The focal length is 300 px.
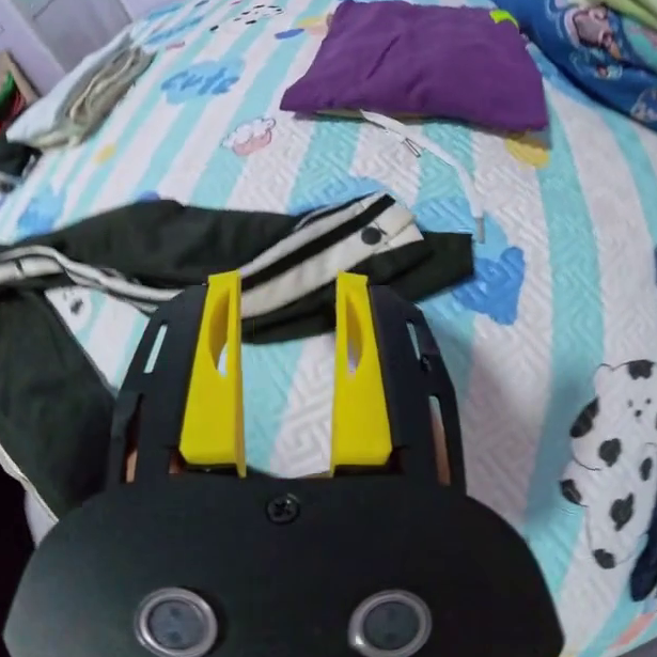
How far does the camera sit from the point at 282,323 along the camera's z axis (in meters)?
0.259

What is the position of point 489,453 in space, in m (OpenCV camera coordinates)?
(0.131, 0.104, 0.219)

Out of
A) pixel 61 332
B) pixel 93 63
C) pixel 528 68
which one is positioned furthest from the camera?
pixel 93 63

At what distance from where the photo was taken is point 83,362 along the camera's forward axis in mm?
293

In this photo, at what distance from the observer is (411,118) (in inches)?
12.01

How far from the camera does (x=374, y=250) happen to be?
242 millimetres

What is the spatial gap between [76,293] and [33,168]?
61.2 centimetres

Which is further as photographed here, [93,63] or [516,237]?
[93,63]

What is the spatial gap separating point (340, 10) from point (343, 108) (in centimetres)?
33.8

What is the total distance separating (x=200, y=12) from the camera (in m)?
0.609

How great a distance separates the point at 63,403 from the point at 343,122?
1.653 feet

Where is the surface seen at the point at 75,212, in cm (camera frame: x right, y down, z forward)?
(-45.5, -19.4, 39.0)

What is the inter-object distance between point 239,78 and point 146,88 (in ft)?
0.954

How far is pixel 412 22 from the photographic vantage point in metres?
0.287

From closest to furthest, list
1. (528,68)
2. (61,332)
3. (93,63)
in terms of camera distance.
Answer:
(528,68) → (61,332) → (93,63)

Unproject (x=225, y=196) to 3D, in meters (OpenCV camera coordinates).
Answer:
(-0.123, -0.159, 0.326)

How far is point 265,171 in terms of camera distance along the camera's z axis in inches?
12.85

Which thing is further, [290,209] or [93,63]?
[93,63]

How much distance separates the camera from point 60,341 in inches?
12.17

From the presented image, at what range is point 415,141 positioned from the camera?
300 millimetres

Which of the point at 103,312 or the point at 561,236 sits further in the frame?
the point at 103,312

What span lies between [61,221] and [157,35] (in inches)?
33.80

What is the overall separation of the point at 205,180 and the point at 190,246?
0.411 ft
